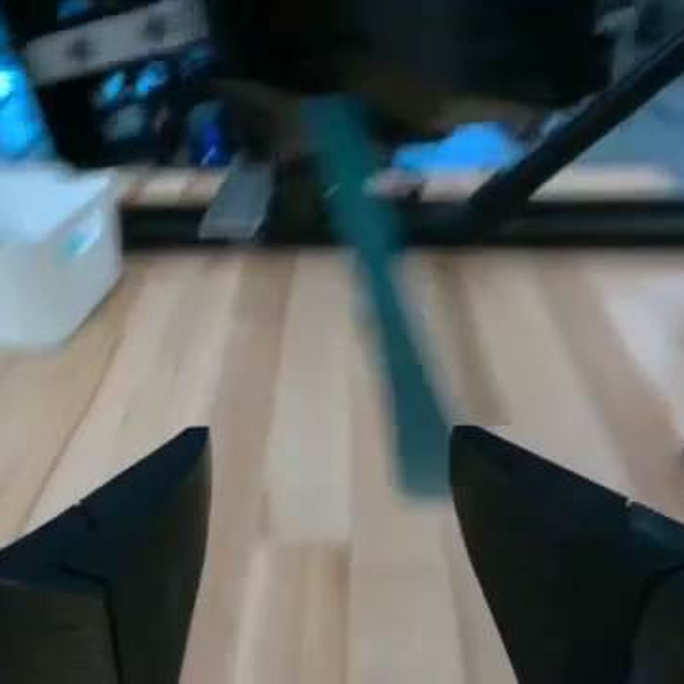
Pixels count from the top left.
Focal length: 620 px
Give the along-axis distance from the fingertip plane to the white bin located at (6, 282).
around 28.2 centimeters

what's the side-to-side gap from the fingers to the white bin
18.2 centimeters left

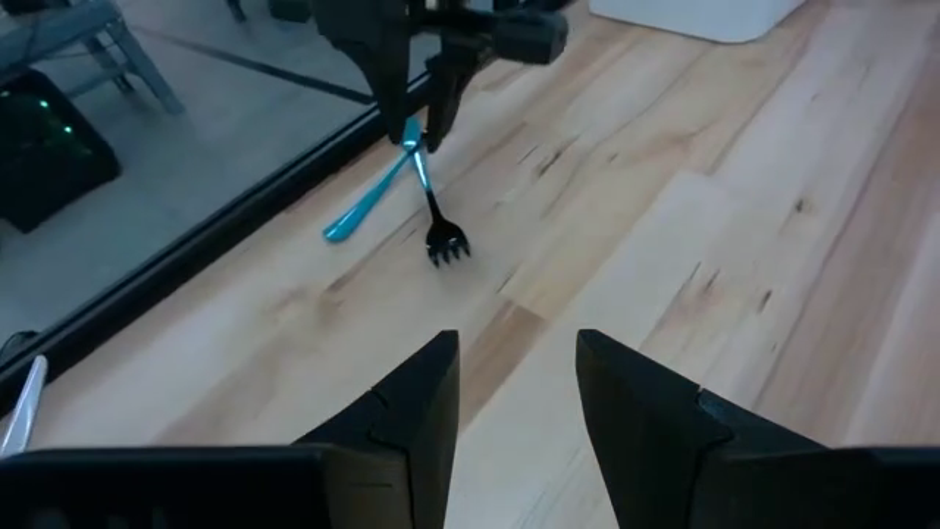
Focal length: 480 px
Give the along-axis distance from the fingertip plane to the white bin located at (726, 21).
around 34.9 centimeters

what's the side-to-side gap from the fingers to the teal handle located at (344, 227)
10.3 centimeters left

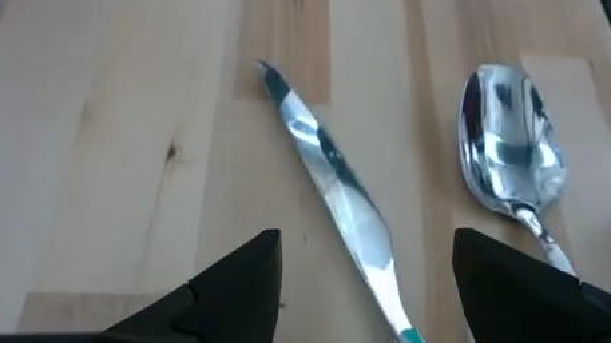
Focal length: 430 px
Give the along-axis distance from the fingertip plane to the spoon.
around 5.0 centimeters

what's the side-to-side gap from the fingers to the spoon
5.4 centimeters right

